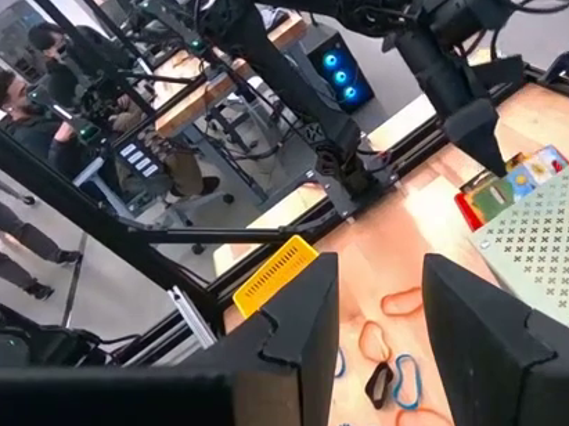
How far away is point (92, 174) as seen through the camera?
2.329 meters

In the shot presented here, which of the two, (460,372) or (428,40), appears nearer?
(460,372)

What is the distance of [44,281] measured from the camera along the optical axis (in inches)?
152.50

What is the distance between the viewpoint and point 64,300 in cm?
341.0

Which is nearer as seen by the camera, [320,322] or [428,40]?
[320,322]

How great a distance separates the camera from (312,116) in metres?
0.707

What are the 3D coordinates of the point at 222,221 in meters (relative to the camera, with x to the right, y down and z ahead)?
(-0.350, 0.049, 2.687)

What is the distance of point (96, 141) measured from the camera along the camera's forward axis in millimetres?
2116

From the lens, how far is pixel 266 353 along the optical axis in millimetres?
62

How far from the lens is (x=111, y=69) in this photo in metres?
2.197

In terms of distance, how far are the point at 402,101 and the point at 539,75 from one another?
186.2 centimetres

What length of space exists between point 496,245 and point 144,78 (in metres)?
2.056

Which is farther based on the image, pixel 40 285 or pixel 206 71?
pixel 40 285

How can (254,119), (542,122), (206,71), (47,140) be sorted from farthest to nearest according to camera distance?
(254,119)
(47,140)
(206,71)
(542,122)

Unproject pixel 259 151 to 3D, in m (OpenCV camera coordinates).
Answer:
(-0.136, -0.362, 2.660)

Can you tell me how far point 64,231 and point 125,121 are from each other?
7.950ft

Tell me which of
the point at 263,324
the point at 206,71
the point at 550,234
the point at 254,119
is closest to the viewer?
the point at 263,324

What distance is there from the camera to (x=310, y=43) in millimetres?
2624

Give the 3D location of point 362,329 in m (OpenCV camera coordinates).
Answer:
(0.113, 0.168, 0.643)

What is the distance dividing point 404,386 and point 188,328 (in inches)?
17.95

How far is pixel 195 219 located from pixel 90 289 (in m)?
0.970

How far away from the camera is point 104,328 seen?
9.169 feet

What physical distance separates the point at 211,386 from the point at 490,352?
0.161ft
